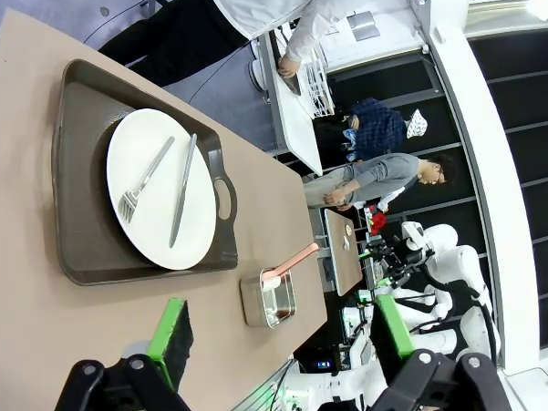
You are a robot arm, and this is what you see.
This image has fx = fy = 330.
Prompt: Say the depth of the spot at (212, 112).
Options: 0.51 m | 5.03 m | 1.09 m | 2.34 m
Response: 2.34 m

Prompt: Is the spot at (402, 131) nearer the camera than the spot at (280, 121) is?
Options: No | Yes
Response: No

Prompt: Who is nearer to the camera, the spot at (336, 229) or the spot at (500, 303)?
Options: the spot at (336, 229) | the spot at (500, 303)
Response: the spot at (336, 229)

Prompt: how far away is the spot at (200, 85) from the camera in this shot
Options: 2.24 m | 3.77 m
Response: 2.24 m

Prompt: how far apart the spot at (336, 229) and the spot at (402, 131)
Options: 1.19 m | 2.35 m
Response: 1.19 m

